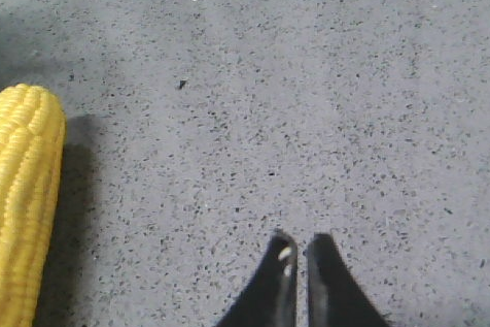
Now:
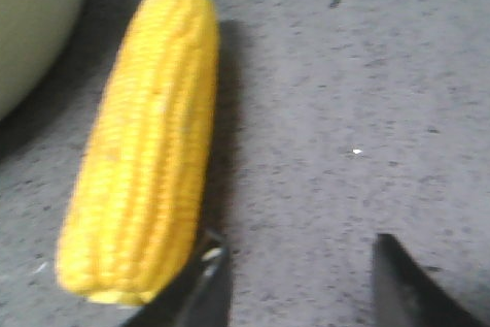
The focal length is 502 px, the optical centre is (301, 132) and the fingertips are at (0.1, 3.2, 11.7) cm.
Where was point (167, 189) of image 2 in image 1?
out of view
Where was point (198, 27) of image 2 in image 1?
[37, 118]
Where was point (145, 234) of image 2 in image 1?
out of view
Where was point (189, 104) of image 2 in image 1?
[25, 185]
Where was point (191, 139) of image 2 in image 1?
[27, 218]
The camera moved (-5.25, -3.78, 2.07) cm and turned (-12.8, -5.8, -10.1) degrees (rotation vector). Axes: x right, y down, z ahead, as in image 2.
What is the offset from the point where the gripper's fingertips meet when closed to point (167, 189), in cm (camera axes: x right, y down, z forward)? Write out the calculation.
In image 1: out of view, so can't triangulate
Depth by eye ≈ 20.2 cm
Right of the camera = (x - centre x) · depth / focal length = (167 - 301) · 20.2 / 502 = -5.4 cm
Down from the camera = (y - centre y) · depth / focal length = (189 - 132) · 20.2 / 502 = 2.3 cm
Offset = (right, down, depth) - fingertips = (-5.4, 2.3, 20.2) - (0.1, 3.2, 11.7) = (-5.5, -0.9, 8.5) cm
Between the fingers? no
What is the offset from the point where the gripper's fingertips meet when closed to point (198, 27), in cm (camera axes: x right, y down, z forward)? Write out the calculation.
In image 1: (37, 118)
Lens distortion: small
With the camera's turn undone = (37, 118) rotated by (12.8, 5.8, 10.1) degrees = (106, -35)
Shift in x = 106 - 198 = -92 px
Pixels from centre = 106 - 301 = -195 px
Depth = (focal length · move right - pixels from centre · move ahead) / shift = (502 · (-5.25) - (-195) · 2.07) / (-92) = (-2635.5 - (-403.65)) / (-92) = -2231.85 / (-92) = 24.3 cm
Right of the camera = (x - centre x) · depth / focal length = (198 - 301) · 24.3 / 502 = -5.0 cm
Down from the camera = (y - centre y) · depth / focal length = (27 - 132) · 24.3 / 502 = -5.1 cm
Offset = (right, down, depth) - fingertips = (-5.0, -5.1, 24.3) - (0.1, 3.2, 11.7) = (-5.1, -8.3, 12.6) cm
Between the fingers? no
